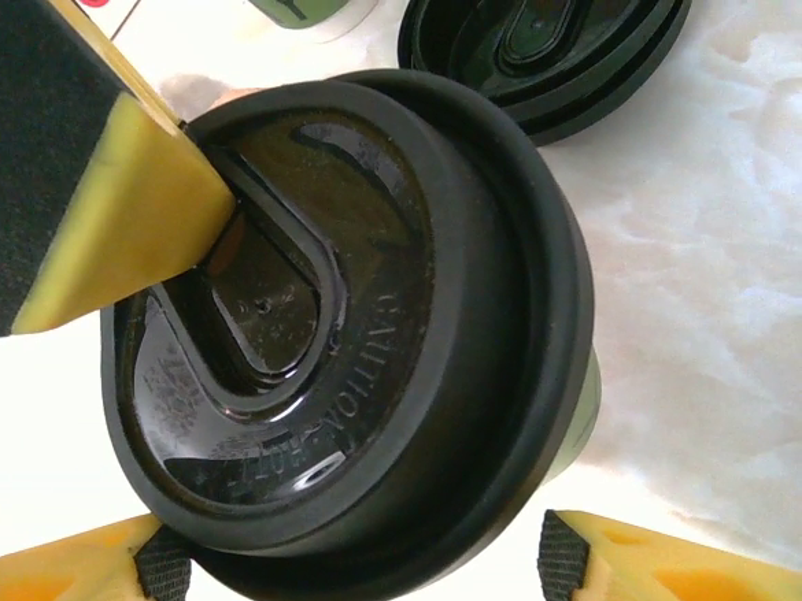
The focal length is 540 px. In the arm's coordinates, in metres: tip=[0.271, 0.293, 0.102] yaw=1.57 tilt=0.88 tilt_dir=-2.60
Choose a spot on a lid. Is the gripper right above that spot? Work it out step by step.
Lid: at (584, 74)
Where the gripper would land: (367, 537)
Gap right in the image ≈ 0.039 m
Gap up in the image ≈ 0.117 m
Image right, in the arm's axes = (cos(yaw), sin(yaw)) = (cos(1.57), sin(1.57)) = (0.001, 1.000)
Image up, in the arm's axes = (-sin(yaw), cos(yaw)) = (-1.000, 0.001)
Move = gap right * image right + gap up * image up = 0.039 * (0.001, 1.000) + 0.117 * (-1.000, 0.001) = (-0.117, 0.039) m
Target = tip + move = (0.271, 0.293) + (-0.117, 0.039) = (0.154, 0.332) m
Length of the move = sqrt((-0.117)^2 + 0.039^2) = 0.123 m
Lined up (within 0.02 m)? 0.123 >= 0.02, so no
